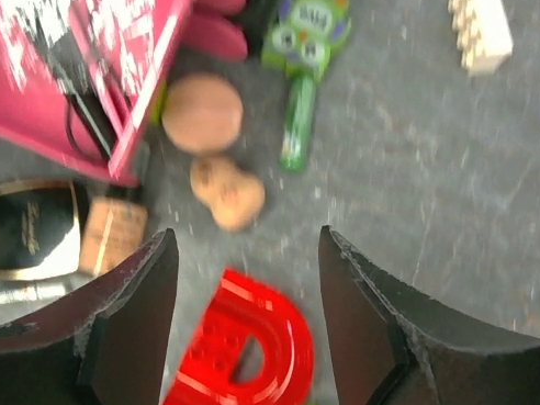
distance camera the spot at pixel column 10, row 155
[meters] 0.341
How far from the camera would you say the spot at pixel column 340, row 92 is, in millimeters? 355
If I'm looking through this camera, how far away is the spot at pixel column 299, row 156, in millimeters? 327
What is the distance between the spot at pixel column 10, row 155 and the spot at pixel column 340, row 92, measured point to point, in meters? 0.249
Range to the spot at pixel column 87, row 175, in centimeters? 33.9
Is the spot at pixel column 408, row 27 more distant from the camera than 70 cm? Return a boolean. false
